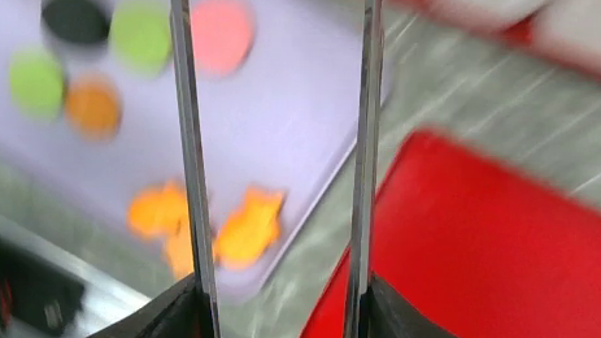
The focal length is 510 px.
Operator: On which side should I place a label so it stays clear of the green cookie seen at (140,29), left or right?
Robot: Right.
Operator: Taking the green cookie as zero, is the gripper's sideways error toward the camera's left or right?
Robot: Right.
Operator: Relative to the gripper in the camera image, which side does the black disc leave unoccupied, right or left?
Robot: Right.
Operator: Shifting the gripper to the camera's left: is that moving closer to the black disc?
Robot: Yes.
